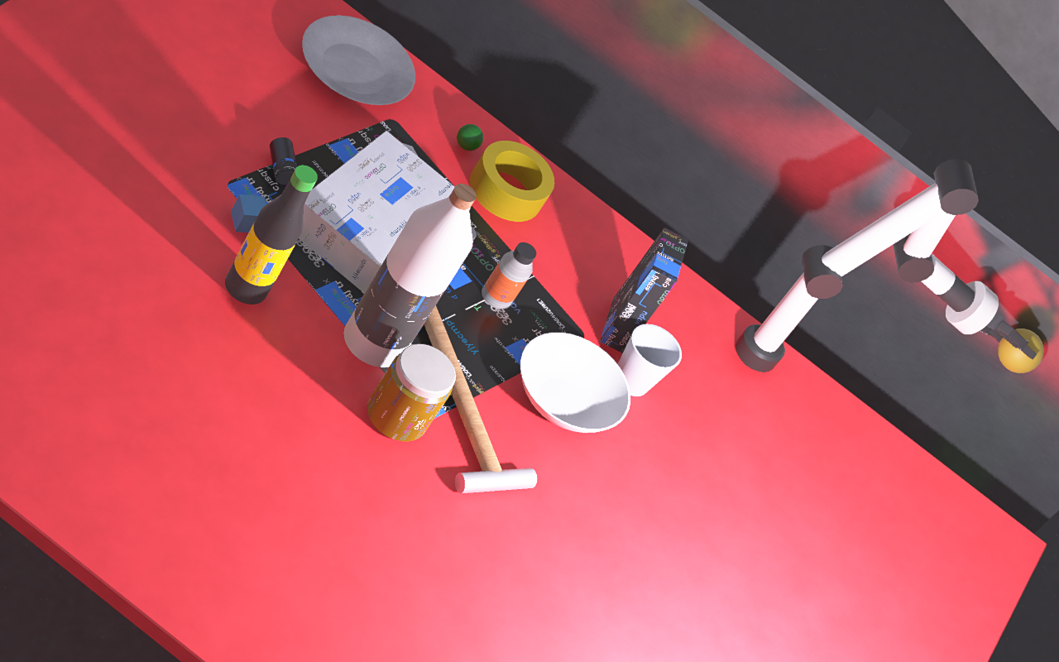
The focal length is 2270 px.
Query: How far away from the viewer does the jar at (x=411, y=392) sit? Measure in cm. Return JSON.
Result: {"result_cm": 290}
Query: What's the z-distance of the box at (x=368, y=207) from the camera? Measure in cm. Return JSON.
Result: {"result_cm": 313}
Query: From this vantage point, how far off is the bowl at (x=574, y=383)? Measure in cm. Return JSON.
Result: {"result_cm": 317}
